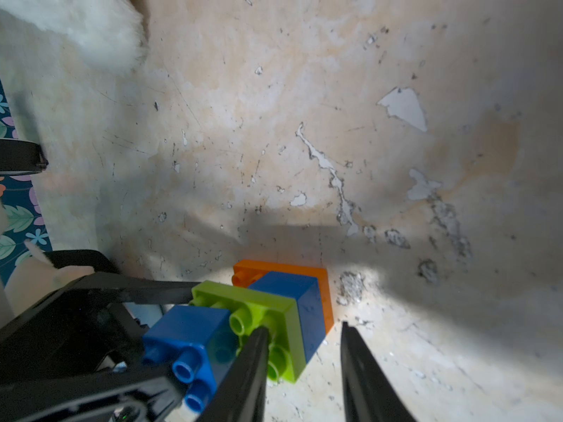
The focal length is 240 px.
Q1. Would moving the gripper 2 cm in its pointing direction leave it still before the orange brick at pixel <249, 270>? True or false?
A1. True.

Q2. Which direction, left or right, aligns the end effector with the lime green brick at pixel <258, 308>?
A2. left

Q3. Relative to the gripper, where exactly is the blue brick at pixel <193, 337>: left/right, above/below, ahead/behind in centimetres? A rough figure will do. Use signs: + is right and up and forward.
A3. -4, +0, +0

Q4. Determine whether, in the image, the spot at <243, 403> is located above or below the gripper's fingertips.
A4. Below.

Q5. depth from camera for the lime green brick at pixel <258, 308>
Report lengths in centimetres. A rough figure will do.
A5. 10

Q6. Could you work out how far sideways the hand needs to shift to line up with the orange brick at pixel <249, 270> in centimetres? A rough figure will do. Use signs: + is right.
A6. -3

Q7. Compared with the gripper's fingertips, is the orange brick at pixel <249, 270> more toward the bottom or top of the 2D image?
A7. Top.

